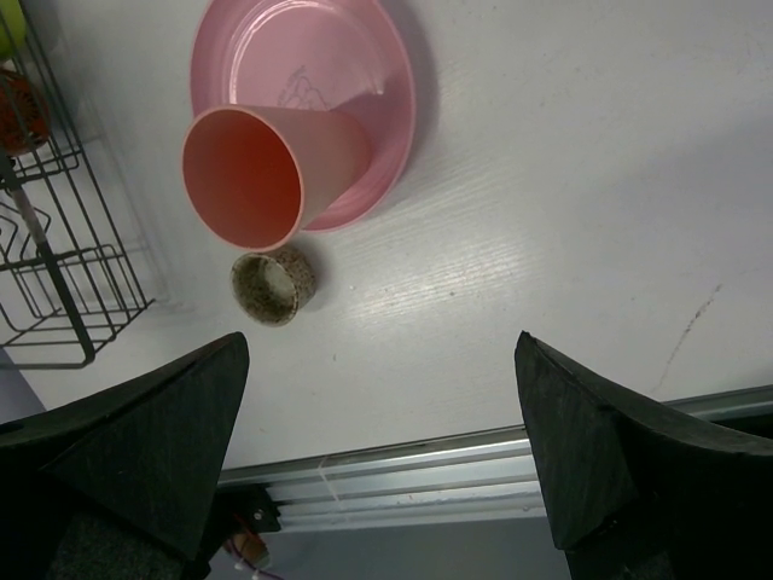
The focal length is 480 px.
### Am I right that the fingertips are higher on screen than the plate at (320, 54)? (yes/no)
No.

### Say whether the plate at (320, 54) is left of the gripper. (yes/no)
Yes.

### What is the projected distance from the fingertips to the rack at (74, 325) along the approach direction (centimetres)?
16.4 centimetres.

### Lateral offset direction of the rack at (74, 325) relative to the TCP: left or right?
Left.

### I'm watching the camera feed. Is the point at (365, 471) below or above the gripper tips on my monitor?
Below.

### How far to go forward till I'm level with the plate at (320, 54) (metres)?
0.288 metres.

